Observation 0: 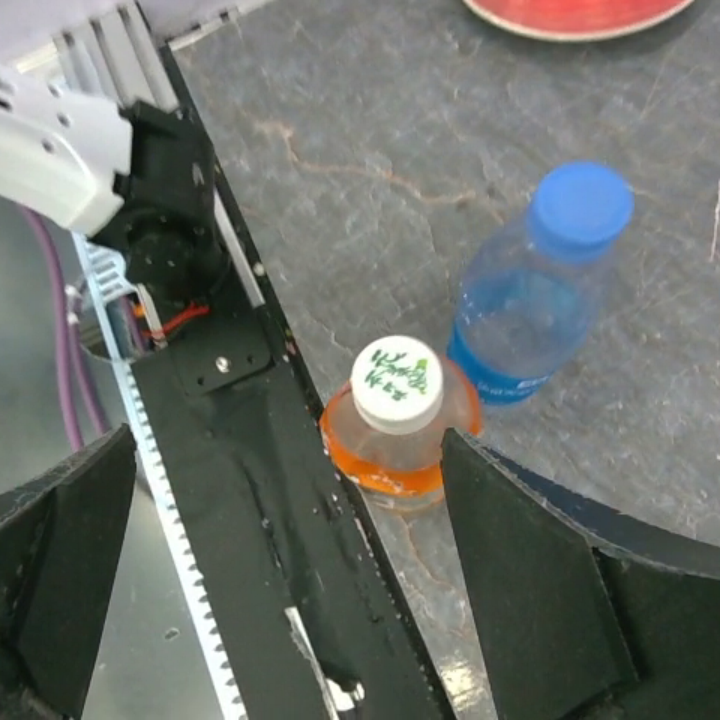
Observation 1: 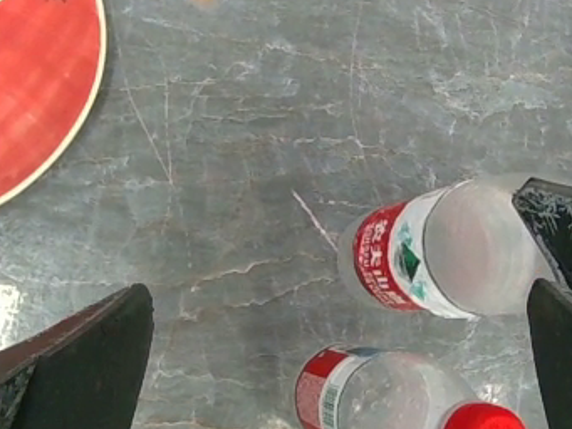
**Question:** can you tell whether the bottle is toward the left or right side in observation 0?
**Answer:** Right.

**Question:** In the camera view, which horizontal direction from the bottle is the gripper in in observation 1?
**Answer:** Left.

